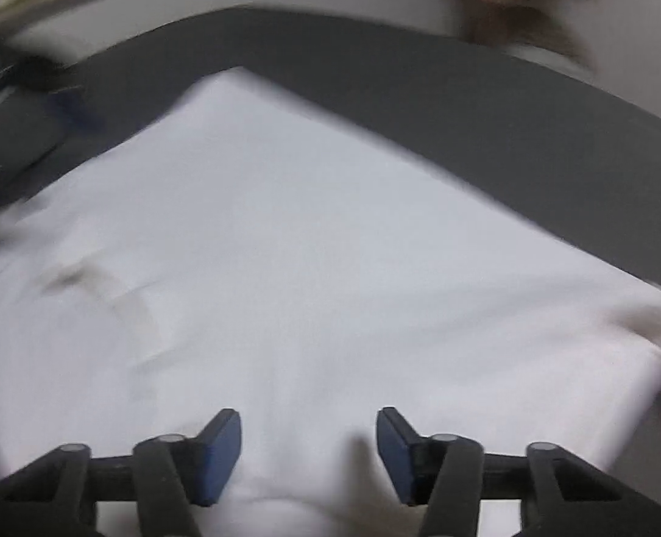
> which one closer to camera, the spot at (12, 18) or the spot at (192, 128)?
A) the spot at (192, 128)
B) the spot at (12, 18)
A
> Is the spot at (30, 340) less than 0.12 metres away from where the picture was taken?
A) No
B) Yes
A
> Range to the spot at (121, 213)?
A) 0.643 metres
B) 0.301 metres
B
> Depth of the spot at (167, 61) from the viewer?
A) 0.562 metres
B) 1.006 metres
A
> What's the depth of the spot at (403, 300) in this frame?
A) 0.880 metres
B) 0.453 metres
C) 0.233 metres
C
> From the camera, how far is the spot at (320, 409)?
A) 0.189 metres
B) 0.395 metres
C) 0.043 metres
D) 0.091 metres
A
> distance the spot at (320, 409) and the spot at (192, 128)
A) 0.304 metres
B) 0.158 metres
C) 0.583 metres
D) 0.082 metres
A
